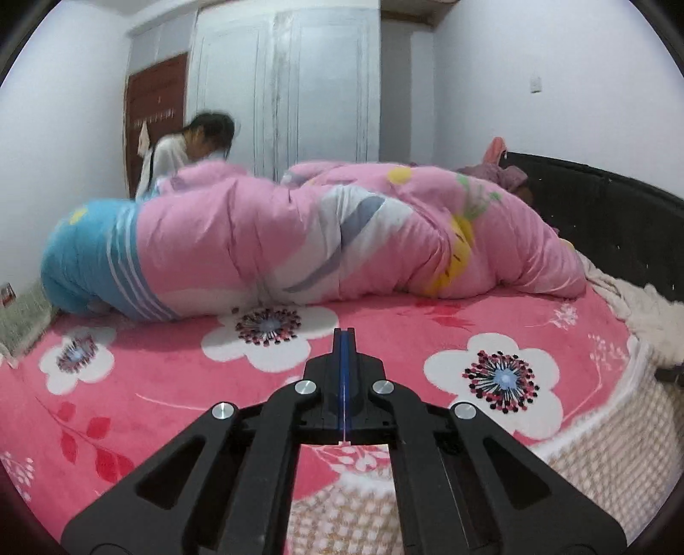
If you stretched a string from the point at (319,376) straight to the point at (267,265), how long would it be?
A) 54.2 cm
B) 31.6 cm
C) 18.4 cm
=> B) 31.6 cm
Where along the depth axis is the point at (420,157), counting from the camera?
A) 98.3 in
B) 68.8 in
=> A) 98.3 in
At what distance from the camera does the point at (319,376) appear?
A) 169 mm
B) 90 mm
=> B) 90 mm
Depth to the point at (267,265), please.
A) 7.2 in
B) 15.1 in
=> B) 15.1 in
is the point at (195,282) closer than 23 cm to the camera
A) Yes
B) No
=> B) No
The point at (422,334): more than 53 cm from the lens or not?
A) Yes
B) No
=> B) No
